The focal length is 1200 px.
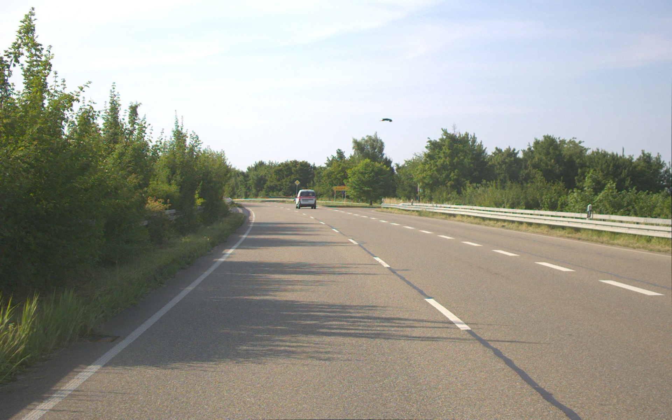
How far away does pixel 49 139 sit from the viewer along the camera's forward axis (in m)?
14.0

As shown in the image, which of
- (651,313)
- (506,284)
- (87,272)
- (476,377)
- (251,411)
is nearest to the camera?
(251,411)

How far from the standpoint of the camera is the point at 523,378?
33.8 ft

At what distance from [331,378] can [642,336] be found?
5.06 metres

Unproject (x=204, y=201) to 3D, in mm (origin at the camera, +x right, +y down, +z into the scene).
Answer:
(-4404, -157, 40800)

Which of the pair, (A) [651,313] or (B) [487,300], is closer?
(A) [651,313]

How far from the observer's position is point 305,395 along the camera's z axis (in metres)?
9.28

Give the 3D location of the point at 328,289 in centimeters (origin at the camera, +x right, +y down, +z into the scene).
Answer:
(-9, 136, 1953)

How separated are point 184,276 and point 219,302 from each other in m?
4.94

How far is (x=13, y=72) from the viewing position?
564 inches

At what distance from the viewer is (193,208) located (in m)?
36.9

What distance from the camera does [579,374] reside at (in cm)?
1055

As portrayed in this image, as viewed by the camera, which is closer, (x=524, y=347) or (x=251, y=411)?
(x=251, y=411)

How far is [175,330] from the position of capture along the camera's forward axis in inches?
535

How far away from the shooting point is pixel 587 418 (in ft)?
27.6

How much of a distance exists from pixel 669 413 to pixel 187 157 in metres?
29.2

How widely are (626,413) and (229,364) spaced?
3861 mm

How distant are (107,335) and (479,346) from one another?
3.90 m

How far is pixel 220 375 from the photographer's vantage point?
1034 cm

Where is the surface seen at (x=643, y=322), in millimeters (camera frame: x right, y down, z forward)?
(3950, 1474, 15289)

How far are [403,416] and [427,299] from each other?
31.1ft

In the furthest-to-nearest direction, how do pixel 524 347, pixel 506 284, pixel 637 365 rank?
pixel 506 284
pixel 524 347
pixel 637 365

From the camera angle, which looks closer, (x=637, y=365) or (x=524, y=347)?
(x=637, y=365)
